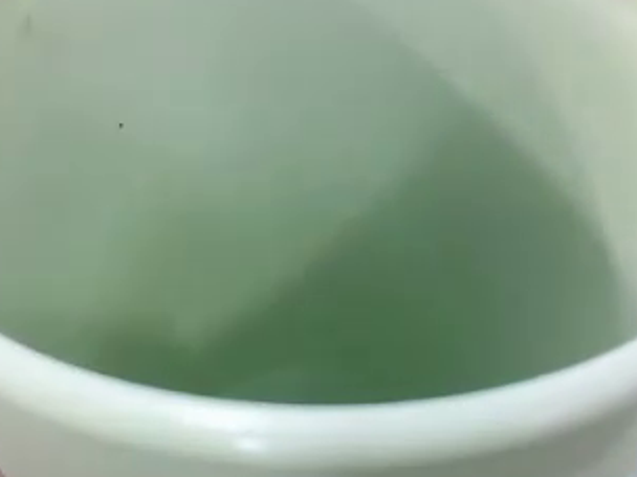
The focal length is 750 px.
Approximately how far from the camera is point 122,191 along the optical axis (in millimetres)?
123

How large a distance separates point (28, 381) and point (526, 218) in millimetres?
88

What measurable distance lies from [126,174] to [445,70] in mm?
55

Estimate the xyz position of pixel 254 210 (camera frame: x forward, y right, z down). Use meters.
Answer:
(0.138, -0.012, -0.005)

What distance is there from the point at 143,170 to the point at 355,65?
4.0 cm

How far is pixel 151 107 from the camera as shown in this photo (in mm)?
121

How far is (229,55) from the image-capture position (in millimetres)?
122

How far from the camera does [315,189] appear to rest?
0.137 metres

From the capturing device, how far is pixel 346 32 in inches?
4.79

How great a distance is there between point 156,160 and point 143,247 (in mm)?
16

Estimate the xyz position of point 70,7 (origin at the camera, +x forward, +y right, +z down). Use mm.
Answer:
(105, -36, -35)

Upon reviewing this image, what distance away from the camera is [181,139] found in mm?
126

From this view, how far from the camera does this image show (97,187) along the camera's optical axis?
0.389ft

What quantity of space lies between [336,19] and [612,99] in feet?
0.153

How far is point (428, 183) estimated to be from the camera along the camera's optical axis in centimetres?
13.1

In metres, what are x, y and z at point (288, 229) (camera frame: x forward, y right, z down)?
(0.141, -0.006, -0.002)

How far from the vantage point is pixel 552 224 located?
0.384 feet
